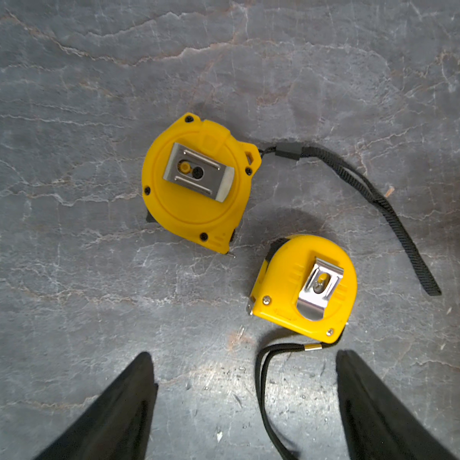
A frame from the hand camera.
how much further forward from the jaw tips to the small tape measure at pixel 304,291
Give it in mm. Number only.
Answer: 53
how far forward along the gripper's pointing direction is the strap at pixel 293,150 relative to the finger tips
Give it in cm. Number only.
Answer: 10.1
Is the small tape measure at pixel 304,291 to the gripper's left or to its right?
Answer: right
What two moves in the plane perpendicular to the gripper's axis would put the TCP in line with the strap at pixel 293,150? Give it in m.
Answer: 0.032 to the right, then 0.053 up
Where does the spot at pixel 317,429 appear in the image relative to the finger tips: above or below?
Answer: below
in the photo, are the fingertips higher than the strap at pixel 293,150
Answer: no
